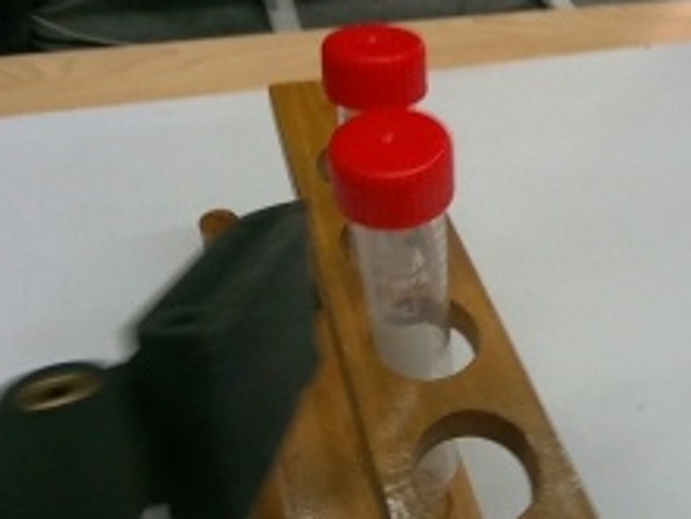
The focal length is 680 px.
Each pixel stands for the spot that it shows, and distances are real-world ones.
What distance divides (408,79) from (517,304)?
148 millimetres

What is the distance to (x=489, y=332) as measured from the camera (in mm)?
141

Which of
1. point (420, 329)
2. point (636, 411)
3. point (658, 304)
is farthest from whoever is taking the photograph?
point (658, 304)

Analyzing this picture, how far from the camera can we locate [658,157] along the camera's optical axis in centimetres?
32.1

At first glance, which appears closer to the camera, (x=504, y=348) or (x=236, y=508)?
(x=236, y=508)

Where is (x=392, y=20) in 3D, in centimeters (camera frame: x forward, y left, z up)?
(170.4, -12.2, 60.7)

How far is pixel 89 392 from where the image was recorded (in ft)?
0.229

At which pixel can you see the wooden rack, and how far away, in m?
(492,476), 0.208 m

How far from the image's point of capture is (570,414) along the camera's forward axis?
0.223 meters

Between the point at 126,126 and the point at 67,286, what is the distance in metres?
0.101

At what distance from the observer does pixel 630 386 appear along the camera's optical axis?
229 millimetres

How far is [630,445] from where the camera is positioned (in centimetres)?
21.3

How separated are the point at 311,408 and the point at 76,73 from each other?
0.286 meters

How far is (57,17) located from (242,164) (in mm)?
1612

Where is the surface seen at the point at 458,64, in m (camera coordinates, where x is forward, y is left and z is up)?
(0.420, -0.072, 0.124)

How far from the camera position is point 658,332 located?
0.245 meters

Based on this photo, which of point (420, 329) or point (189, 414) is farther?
point (420, 329)

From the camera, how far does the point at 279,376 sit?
84 mm
